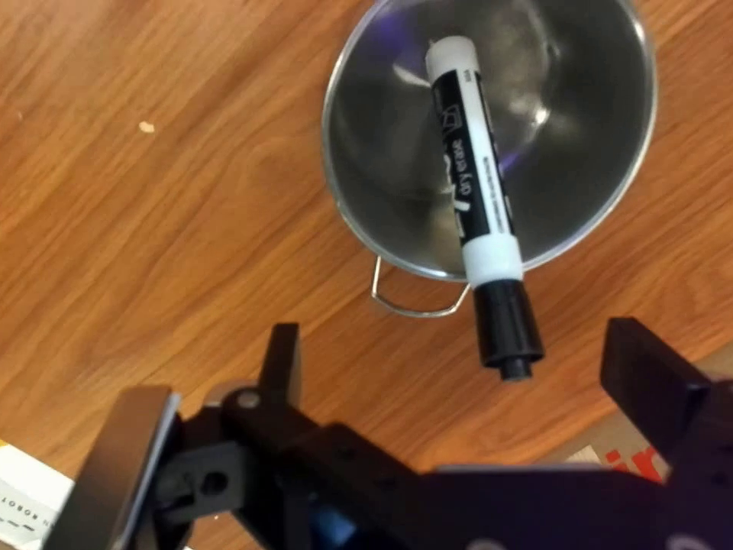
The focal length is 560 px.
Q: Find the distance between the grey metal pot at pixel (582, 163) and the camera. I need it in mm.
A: 191mm
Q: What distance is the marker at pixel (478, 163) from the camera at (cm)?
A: 17.2cm
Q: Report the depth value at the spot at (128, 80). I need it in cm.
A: 21.7cm
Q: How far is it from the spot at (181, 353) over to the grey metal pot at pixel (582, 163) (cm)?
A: 20.2cm
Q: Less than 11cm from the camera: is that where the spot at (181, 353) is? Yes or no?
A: No
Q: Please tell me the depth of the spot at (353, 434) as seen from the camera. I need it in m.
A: 0.097m
